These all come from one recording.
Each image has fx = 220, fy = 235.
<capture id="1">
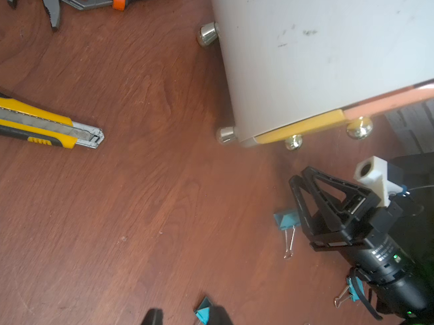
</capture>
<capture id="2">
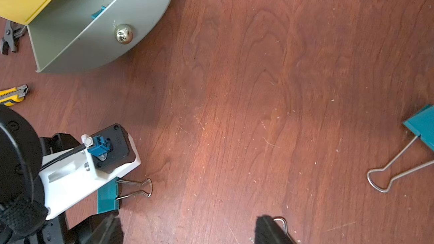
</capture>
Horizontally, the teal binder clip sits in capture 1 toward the right.
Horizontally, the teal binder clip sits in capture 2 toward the left.
